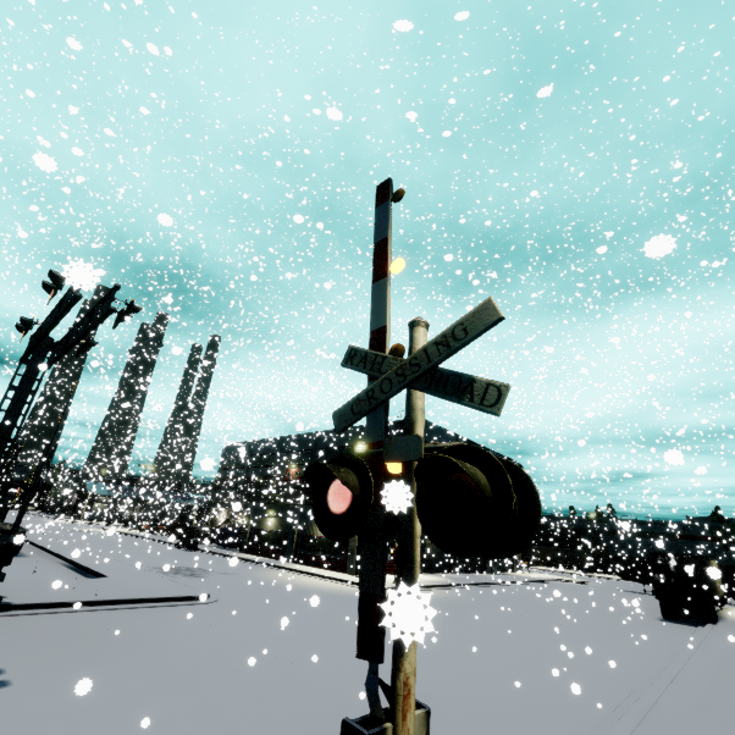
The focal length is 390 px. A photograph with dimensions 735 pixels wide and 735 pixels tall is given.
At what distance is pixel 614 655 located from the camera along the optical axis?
1494cm

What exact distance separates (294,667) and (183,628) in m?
4.90

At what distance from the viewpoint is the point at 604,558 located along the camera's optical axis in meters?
79.2

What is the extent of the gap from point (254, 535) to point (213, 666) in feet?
111

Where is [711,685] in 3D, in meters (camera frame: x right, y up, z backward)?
(9.98, -9.25, -11.37)

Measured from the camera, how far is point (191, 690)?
831 cm

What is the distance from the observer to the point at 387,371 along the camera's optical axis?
151 inches

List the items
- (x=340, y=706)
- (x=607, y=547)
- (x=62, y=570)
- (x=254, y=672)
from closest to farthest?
(x=340, y=706)
(x=254, y=672)
(x=62, y=570)
(x=607, y=547)

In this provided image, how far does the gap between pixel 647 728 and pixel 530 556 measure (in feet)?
252

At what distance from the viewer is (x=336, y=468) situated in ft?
11.0

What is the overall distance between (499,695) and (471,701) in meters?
1.06

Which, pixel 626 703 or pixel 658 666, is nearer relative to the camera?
pixel 626 703

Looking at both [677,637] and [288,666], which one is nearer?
[288,666]

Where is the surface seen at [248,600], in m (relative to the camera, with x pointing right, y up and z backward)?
(-5.62, -11.00, -18.36)

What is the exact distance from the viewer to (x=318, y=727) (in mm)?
7310

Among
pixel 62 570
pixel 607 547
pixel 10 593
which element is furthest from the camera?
pixel 607 547

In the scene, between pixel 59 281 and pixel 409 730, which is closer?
pixel 409 730

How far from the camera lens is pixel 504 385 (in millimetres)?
2963

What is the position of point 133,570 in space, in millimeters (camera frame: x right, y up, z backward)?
(-13166, -11470, -21870)

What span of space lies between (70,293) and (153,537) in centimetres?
4964

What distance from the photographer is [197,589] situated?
18.2 metres

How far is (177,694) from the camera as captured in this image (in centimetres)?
809

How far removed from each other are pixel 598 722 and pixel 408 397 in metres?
10.5
